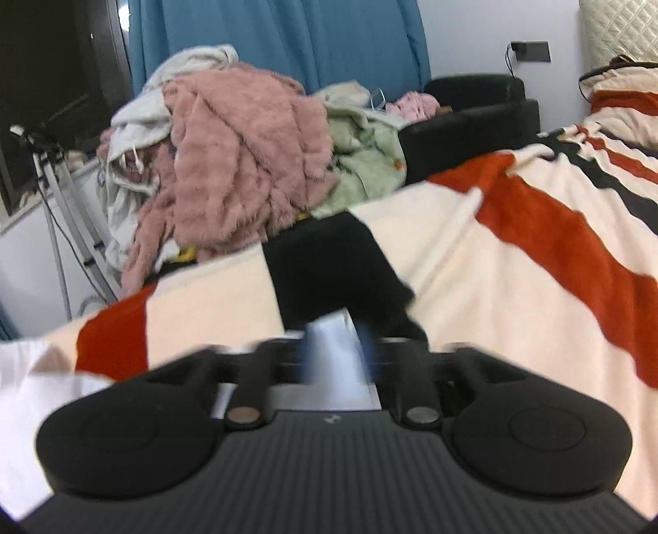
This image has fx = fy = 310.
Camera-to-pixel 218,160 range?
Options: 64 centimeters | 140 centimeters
64 centimeters
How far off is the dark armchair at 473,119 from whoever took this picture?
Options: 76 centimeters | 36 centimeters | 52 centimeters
76 centimeters
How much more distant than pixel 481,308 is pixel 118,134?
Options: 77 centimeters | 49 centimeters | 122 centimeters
49 centimeters
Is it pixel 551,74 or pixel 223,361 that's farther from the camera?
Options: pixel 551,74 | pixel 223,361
pixel 551,74
